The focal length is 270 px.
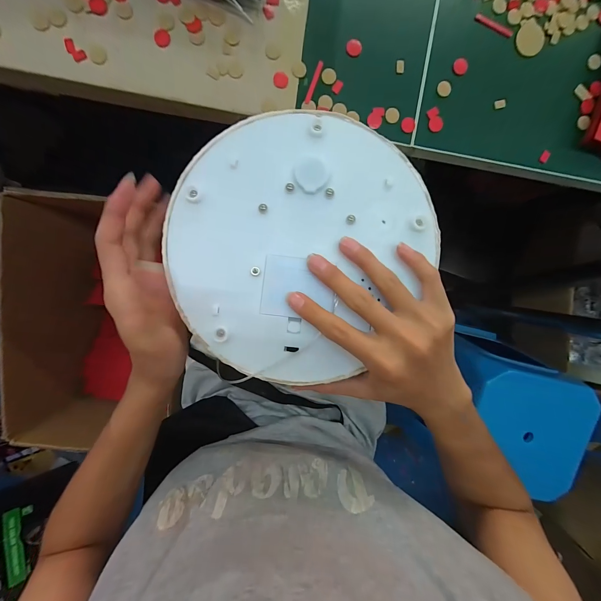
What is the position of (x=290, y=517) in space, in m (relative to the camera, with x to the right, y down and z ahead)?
(-0.008, 0.177, 0.219)

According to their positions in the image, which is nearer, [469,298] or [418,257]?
[418,257]

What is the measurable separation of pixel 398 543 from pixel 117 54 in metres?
0.47

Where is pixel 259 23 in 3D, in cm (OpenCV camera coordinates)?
(-3.8, -25.1, 24.3)

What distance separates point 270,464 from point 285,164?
11.26 inches

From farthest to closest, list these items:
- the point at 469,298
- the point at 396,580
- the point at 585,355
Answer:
the point at 469,298 > the point at 585,355 > the point at 396,580

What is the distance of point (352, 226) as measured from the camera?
0.21m

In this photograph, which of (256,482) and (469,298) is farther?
(469,298)

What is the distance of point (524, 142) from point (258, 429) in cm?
43.8

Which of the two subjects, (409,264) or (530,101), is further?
(530,101)

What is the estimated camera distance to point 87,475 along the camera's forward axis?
251 millimetres

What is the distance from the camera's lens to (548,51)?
26.5 centimetres

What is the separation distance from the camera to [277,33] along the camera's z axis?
24.5 cm

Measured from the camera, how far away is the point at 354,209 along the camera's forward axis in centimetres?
21.4

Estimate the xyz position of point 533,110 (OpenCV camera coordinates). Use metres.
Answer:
(0.233, -0.190, 0.268)

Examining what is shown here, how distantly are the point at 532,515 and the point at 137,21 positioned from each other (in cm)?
61.7

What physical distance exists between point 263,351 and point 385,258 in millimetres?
122

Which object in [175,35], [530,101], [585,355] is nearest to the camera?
[175,35]

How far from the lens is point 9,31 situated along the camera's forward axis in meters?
0.23

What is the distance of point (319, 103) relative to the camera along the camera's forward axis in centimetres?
25.5

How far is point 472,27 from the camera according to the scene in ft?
0.84

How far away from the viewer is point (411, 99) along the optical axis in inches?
10.25

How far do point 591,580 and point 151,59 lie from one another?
4.126 ft
